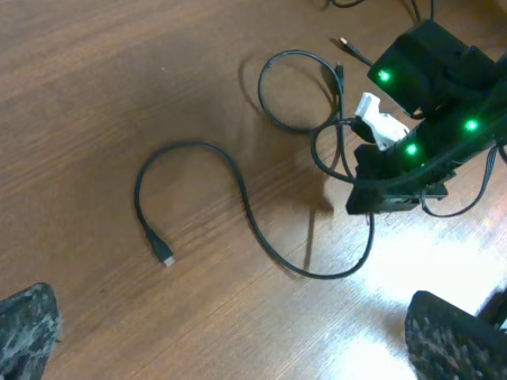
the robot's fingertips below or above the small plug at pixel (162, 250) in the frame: below
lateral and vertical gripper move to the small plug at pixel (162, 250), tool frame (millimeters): 87 to the left, then 185 down
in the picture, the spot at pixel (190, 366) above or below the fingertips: below
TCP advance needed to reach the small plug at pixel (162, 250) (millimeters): 267
